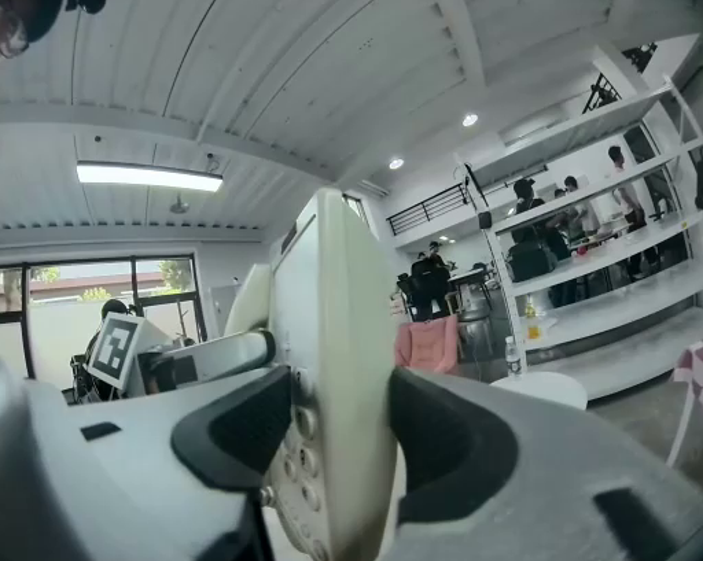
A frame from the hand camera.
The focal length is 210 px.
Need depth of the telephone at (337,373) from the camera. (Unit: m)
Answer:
About 0.08 m
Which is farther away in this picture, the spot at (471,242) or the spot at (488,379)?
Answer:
The spot at (471,242)
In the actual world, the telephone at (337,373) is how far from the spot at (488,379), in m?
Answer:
About 2.35 m
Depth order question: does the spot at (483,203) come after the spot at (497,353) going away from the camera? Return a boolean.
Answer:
False
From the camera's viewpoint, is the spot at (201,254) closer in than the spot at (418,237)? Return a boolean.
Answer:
True
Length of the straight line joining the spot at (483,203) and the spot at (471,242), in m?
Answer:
About 6.39 m
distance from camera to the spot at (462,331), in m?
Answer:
About 2.56 m
